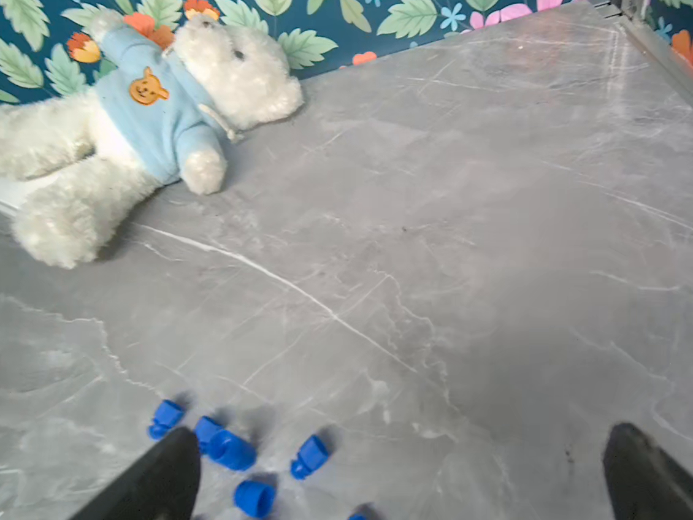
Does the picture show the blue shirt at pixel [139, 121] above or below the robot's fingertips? The blue shirt at pixel [139, 121] appears above the robot's fingertips in the picture.
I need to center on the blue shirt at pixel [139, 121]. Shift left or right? Looks like left.
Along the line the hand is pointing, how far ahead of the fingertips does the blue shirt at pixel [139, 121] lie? Around 32.8 centimeters to go.
